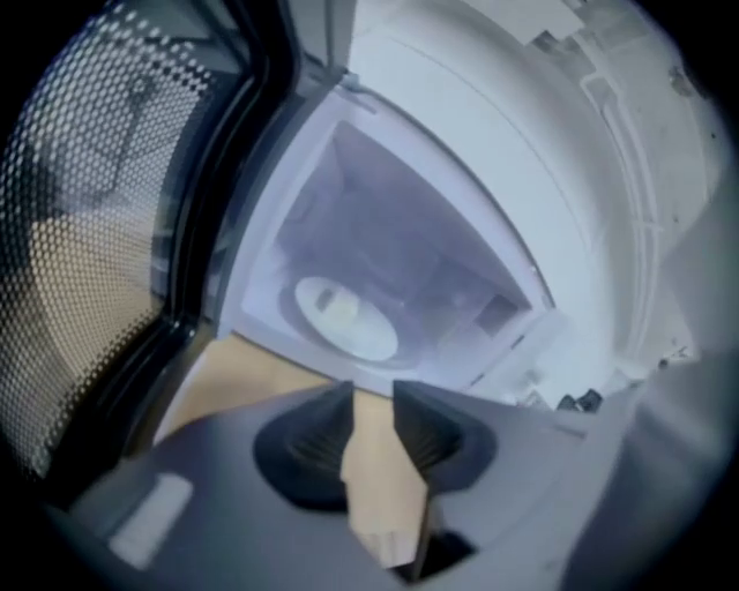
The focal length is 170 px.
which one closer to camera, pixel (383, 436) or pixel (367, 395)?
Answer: pixel (383, 436)
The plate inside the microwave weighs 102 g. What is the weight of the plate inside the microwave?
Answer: 102 g
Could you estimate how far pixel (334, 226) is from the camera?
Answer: around 35.8 centimeters
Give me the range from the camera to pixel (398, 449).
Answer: around 15.4 centimeters
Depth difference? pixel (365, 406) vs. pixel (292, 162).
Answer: around 9.1 centimeters
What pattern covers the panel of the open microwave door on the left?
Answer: A mesh of small dots
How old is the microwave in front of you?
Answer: I can't tell the microwave's age from this photo.
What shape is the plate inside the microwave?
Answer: Round, looking oval from this angle
